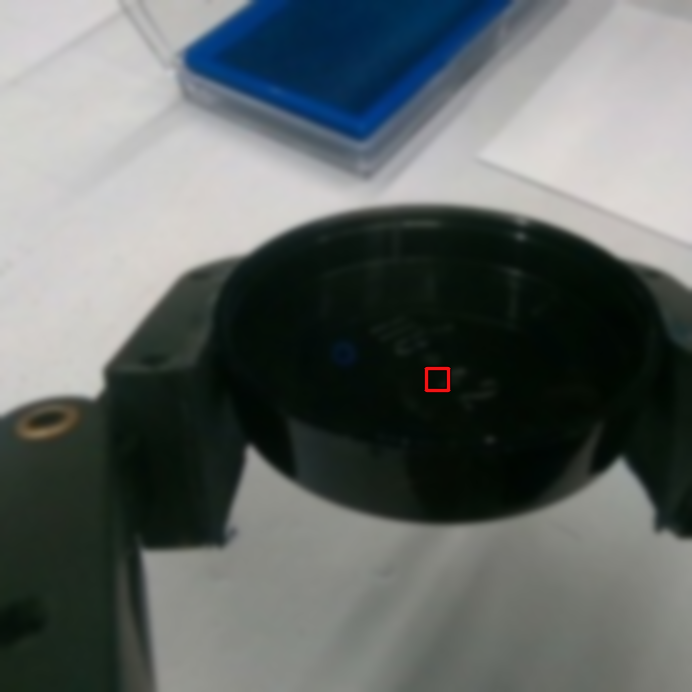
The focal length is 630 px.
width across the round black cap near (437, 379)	5.8cm
